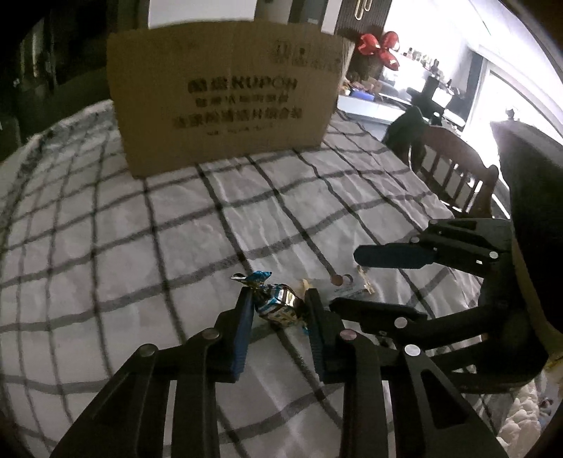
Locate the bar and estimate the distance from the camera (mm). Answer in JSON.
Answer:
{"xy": [347, 287], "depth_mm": 142}

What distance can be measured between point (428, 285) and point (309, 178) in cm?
16.2

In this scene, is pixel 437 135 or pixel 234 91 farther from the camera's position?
pixel 437 135

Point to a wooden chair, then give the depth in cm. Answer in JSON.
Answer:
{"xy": [453, 165], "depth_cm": 38.5}

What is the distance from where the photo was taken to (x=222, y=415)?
0.296 feet

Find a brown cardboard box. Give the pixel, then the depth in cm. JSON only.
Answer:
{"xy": [225, 95], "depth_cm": 15.5}

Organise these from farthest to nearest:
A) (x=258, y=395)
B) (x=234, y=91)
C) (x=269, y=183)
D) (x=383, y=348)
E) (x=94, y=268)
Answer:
(x=269, y=183) → (x=234, y=91) → (x=94, y=268) → (x=258, y=395) → (x=383, y=348)

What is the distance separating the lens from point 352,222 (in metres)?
0.193

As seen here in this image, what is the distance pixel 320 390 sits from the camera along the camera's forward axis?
107 mm

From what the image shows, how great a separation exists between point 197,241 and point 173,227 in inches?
0.99

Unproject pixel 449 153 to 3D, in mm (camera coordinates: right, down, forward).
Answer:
(408, -207, 369)

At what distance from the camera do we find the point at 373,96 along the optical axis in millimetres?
1880

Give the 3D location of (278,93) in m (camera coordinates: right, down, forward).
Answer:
(0.000, -0.140, 0.174)

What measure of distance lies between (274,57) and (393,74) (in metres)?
3.163

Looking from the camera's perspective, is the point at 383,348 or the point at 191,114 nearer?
the point at 383,348

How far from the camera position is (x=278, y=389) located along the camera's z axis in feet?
0.344

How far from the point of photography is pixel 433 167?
1.325 ft

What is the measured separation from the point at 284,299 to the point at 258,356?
0.040 meters

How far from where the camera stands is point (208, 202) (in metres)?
0.180

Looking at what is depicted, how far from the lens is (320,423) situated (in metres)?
0.093
